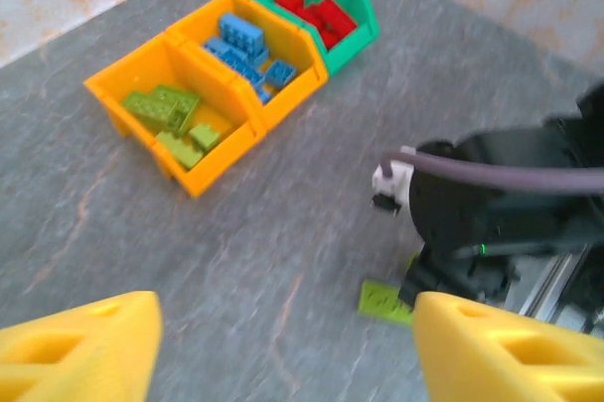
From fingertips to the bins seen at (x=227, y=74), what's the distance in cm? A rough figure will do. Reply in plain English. Distance is 39 centimeters.
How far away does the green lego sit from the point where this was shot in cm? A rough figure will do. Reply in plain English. Roughly 40 centimeters.
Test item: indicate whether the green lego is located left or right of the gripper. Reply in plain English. Right, that's it.
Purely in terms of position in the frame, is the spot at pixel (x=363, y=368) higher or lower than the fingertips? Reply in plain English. In the frame, the spot at pixel (x=363, y=368) appears lower than the fingertips.
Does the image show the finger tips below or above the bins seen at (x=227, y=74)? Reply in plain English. In the image, the finger tips are below the bins seen at (x=227, y=74).
